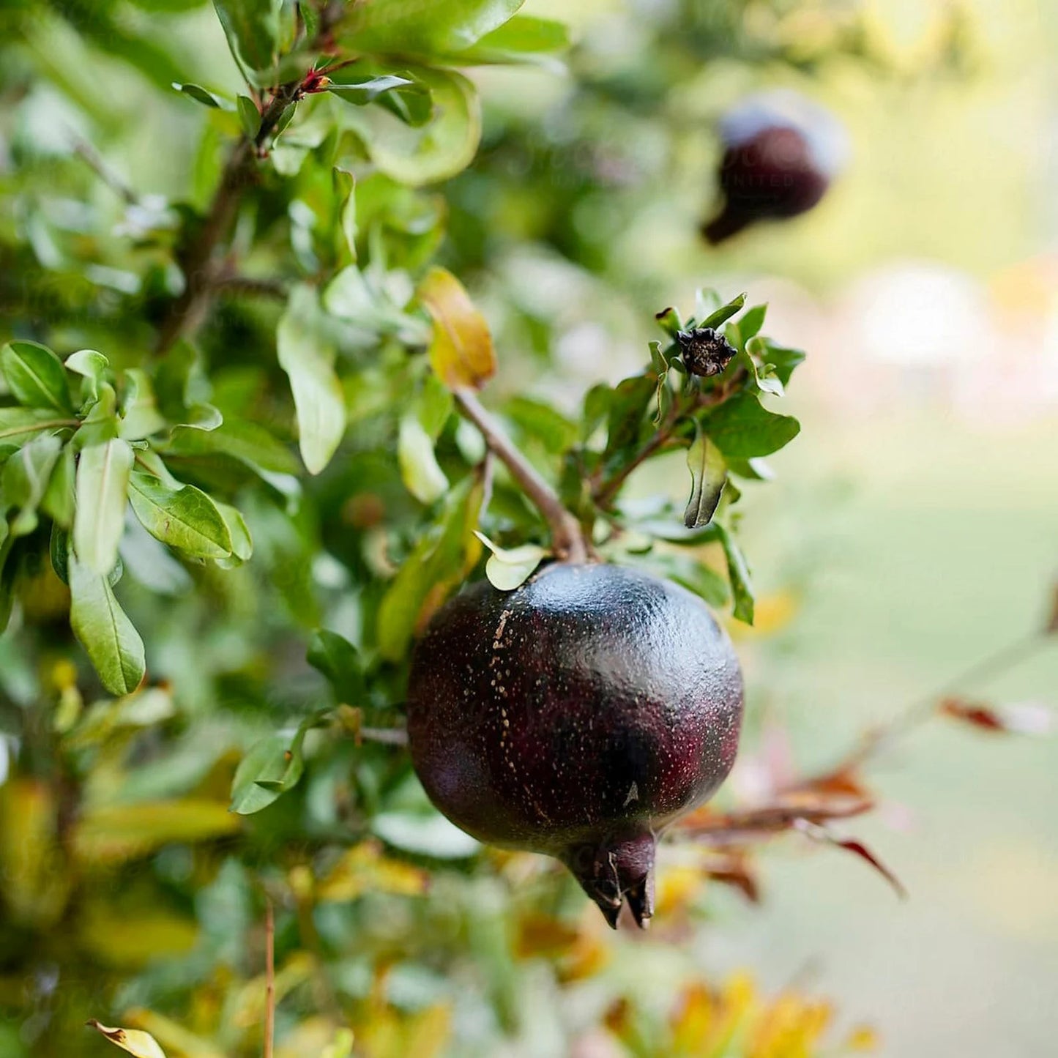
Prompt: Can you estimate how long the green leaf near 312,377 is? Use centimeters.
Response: 4.4 centimetres

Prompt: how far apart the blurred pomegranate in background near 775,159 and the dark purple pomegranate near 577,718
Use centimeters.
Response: 31.3 centimetres

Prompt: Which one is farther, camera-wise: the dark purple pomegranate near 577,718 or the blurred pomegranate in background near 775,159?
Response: the blurred pomegranate in background

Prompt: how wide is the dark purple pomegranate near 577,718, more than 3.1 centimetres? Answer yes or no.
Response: yes

